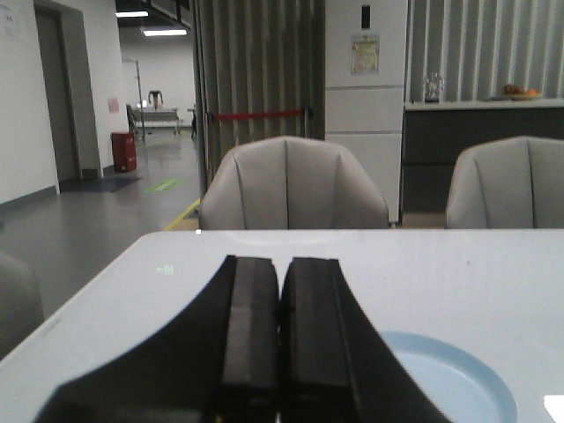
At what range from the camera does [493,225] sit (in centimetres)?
105.4

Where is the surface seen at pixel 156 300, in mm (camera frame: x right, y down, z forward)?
(-181, 155, 621)

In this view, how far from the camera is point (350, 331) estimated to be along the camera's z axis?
8.5 centimetres

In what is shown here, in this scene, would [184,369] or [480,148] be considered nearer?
[184,369]

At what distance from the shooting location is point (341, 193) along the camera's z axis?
1155 millimetres

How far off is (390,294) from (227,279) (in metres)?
0.56

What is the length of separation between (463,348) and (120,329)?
16.15 inches

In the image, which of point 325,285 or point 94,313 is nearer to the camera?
point 325,285

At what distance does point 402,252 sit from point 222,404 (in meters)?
0.76

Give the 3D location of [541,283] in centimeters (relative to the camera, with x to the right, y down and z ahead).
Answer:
(38.6, 13.6, 65.0)

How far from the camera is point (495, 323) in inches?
21.26

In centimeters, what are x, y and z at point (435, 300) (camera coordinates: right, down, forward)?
(21.2, 15.0, 60.3)

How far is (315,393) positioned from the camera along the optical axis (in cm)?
7.0

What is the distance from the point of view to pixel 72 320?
0.57 m

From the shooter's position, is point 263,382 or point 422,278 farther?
point 422,278

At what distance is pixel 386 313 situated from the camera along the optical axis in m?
0.57

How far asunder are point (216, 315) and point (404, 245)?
2.553 ft

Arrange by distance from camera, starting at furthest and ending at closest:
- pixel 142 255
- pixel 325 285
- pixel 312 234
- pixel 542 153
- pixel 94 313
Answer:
pixel 542 153
pixel 312 234
pixel 142 255
pixel 94 313
pixel 325 285

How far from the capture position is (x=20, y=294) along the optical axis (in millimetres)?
710

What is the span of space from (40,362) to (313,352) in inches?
20.03

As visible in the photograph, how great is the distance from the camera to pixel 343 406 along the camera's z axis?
70mm

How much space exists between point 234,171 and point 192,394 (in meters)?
1.10

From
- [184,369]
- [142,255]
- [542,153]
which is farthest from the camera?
[542,153]
